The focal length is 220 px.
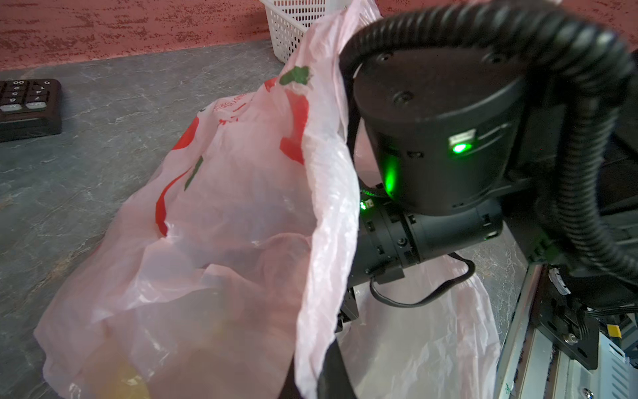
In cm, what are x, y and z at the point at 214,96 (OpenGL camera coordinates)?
(-18.5, 17.2, -40.7)

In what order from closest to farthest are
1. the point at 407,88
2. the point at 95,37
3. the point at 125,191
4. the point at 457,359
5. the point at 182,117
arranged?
the point at 407,88
the point at 457,359
the point at 125,191
the point at 182,117
the point at 95,37

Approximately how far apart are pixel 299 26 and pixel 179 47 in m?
0.29

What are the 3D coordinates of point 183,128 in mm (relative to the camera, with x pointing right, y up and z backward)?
(-206, 100, -347)

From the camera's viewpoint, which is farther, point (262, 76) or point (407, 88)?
point (262, 76)

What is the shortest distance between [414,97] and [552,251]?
9.7 cm

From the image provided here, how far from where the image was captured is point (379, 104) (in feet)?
0.25

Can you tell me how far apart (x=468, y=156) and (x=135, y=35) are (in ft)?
1.98

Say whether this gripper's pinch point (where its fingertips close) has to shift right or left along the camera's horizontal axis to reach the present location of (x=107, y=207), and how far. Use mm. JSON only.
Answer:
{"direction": "left", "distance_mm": 235}

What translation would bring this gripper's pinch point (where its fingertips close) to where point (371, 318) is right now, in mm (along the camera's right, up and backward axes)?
(59, -71, -149)

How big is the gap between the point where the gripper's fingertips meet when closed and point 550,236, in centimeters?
11.2

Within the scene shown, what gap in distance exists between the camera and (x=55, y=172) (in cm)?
26.3

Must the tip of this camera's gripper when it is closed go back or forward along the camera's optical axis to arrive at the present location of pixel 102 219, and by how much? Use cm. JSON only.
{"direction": "forward", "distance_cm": 15.0}

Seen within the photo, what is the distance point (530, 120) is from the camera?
0.07 m

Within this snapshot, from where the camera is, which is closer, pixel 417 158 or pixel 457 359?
pixel 417 158

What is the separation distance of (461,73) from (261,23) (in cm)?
66.0

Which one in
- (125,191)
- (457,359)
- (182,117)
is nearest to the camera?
(457,359)

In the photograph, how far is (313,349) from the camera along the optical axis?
6.4 centimetres

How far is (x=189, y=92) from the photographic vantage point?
396 millimetres

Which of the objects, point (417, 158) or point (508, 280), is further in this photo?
point (508, 280)

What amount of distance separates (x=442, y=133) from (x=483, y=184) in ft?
0.11

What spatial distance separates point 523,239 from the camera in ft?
0.40

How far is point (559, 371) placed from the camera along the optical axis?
26.0cm

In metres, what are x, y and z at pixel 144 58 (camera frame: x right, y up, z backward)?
(-0.326, 0.245, -0.423)

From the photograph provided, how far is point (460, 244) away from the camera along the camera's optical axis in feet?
0.41

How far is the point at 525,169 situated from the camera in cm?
9.3

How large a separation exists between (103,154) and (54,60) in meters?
0.24
